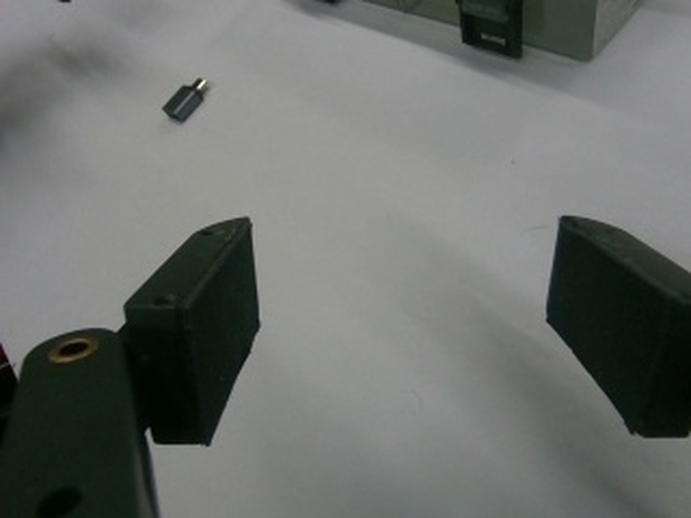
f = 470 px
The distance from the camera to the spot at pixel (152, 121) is 0.266m.
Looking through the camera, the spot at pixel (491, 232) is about 0.154m away.
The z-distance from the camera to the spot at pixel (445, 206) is 0.165m.
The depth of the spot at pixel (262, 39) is 0.264m.
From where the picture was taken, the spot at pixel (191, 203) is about 0.219m away.
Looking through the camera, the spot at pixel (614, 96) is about 0.160m away.
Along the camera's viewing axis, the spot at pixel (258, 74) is 0.249m out.
